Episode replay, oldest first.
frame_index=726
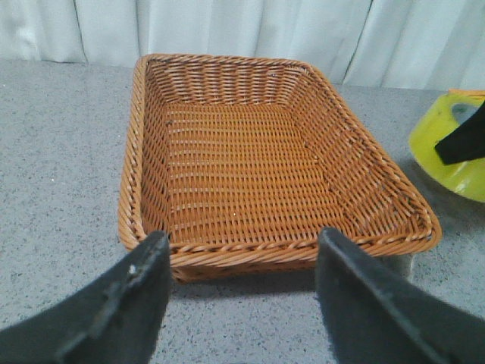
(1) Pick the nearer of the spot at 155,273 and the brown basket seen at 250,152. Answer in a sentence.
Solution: The spot at 155,273 is nearer.
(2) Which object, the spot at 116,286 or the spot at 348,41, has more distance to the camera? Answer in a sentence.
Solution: The spot at 348,41 is further.
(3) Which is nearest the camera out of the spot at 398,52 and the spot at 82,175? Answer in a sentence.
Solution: That's the spot at 82,175.
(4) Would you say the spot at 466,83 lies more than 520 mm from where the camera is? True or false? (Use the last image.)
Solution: true
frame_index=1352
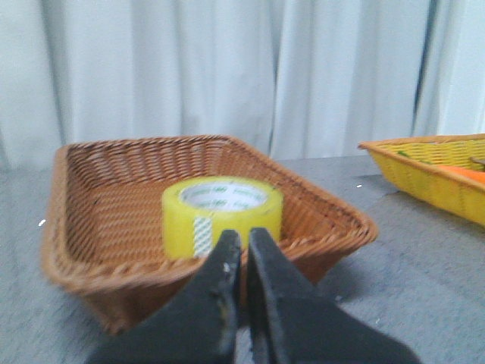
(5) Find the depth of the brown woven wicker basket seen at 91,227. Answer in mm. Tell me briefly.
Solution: Around 364 mm.
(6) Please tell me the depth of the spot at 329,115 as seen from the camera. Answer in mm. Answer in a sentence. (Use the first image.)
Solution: The depth is 443 mm.
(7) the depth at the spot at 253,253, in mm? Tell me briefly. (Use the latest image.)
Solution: Looks like 101 mm.
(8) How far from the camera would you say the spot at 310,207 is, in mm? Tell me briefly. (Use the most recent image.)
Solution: Depth: 362 mm.
